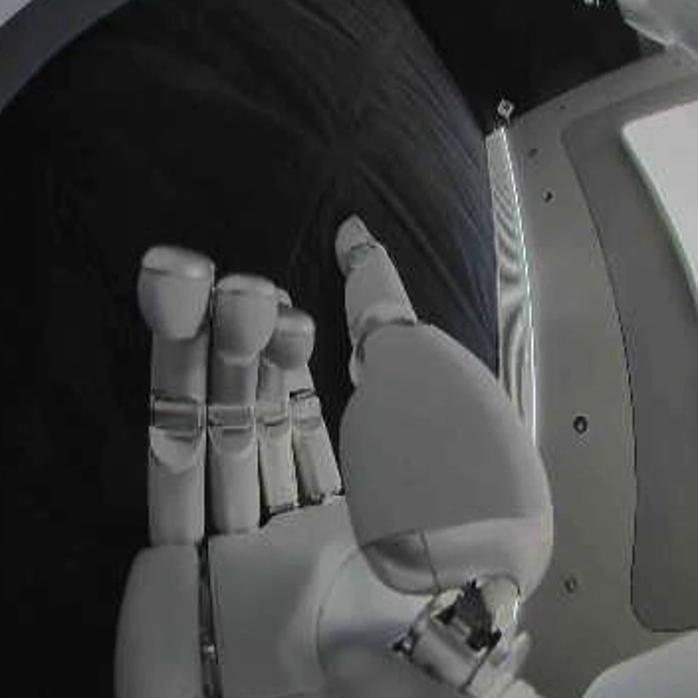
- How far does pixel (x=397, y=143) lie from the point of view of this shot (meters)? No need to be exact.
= 1.10
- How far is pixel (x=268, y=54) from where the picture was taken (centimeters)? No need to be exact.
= 65
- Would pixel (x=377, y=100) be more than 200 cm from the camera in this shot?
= no
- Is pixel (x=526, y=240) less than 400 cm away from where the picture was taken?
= yes
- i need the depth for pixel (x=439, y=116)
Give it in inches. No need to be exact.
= 61
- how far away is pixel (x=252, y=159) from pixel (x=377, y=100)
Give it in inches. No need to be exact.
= 32
